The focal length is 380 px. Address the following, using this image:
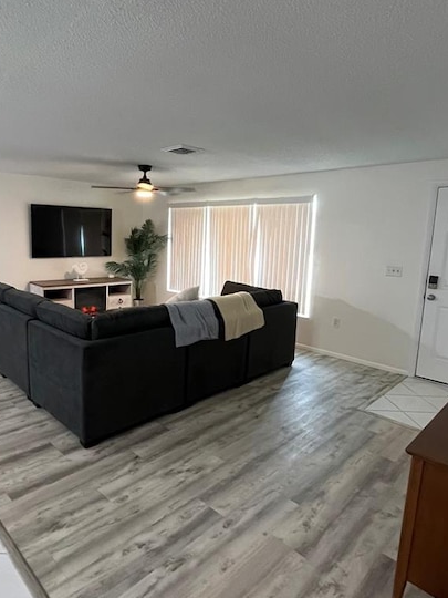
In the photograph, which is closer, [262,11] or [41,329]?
[262,11]

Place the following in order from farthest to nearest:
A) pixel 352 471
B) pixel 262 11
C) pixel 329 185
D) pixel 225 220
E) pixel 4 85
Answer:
1. pixel 225 220
2. pixel 329 185
3. pixel 352 471
4. pixel 4 85
5. pixel 262 11

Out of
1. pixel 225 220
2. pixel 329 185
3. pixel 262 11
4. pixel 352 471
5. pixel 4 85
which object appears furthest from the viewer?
pixel 225 220

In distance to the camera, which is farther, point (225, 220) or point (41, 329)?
point (225, 220)

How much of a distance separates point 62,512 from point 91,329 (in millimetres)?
1089

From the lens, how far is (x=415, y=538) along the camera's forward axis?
5.33ft

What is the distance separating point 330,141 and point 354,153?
1.86 ft

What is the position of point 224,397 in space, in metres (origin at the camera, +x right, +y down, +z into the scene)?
(-0.03, 0.88, 3.54)

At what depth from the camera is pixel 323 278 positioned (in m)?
4.95

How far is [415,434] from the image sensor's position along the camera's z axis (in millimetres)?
3093

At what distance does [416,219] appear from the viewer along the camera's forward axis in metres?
4.20

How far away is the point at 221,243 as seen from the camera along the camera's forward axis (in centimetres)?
602

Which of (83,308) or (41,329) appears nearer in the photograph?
(41,329)

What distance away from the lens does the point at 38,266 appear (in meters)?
5.55

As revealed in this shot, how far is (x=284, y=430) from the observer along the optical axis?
3.02 meters

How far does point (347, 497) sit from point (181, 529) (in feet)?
3.23

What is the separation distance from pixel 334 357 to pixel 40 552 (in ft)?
12.8

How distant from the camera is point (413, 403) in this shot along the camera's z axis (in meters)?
3.68

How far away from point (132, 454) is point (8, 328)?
1679 mm

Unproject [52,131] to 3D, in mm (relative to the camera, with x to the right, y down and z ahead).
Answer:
(-1385, -1348, 2901)

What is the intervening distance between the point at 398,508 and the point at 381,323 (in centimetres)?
256

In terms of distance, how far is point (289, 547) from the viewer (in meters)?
1.91

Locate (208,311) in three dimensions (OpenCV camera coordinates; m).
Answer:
(-0.15, 0.10, 3.28)
